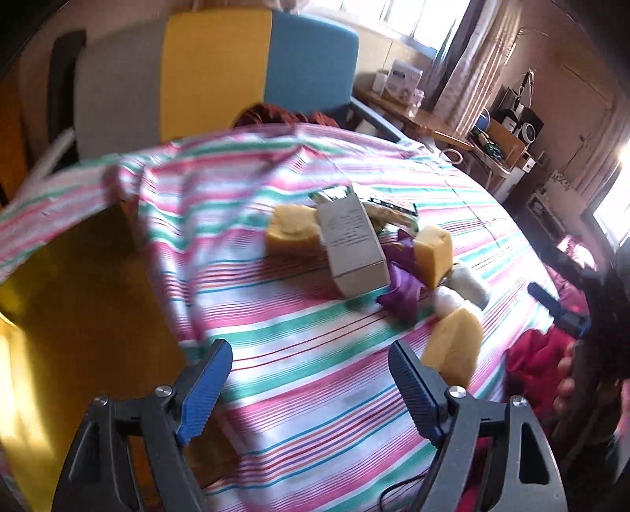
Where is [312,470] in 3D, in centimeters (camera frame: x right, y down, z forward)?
(0.2, 15.5, 14.7)

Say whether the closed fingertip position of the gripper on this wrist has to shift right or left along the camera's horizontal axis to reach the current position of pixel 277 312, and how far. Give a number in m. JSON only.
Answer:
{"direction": "left", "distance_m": 0.030}

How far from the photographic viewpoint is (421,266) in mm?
276

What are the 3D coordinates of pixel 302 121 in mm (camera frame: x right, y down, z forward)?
(-18, -398, 538)

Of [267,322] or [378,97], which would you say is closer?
[267,322]

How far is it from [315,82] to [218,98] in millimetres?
357

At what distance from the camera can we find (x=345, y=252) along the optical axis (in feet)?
0.725

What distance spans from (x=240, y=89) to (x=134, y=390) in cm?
87.7

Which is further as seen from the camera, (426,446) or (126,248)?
(126,248)

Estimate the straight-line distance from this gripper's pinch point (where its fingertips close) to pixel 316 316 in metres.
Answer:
0.100

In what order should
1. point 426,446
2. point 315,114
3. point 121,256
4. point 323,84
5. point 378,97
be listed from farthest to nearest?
1. point 378,97
2. point 323,84
3. point 315,114
4. point 121,256
5. point 426,446

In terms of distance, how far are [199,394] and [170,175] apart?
1.120ft

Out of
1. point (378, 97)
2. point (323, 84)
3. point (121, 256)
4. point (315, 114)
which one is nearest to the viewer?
point (121, 256)

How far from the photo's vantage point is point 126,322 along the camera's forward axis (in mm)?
179

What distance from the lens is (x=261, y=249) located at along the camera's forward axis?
261 millimetres

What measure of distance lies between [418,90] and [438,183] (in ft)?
3.379

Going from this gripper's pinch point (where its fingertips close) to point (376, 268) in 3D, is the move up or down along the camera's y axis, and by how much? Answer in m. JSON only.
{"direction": "up", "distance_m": 0.040}

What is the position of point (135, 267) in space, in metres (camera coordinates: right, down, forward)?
(-0.187, -0.008, 0.211)

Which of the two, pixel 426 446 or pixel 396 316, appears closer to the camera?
pixel 426 446

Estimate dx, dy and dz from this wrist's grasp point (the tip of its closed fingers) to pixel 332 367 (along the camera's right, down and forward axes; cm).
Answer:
(2.0, 4.8, 7.3)

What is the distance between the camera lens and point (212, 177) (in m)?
0.312

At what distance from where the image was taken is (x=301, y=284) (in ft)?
0.810

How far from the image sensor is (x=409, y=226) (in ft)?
0.981

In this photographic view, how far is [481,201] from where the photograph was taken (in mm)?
539

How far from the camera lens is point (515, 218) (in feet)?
5.624

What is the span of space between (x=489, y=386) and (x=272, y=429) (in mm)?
261

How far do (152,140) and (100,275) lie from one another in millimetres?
714
